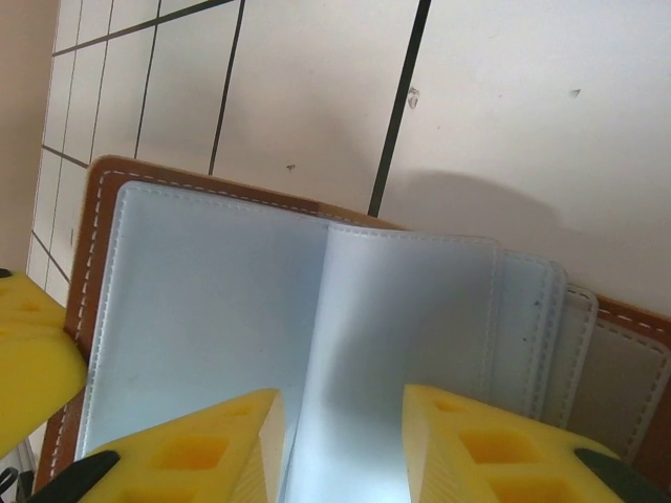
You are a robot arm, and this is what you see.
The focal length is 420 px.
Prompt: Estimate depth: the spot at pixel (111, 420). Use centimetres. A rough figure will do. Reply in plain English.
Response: Depth: 9cm.

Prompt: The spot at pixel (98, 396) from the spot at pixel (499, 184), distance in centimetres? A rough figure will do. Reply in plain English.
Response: Around 10cm, point to point.

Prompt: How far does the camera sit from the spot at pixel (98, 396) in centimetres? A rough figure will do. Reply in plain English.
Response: 9cm, roughly.

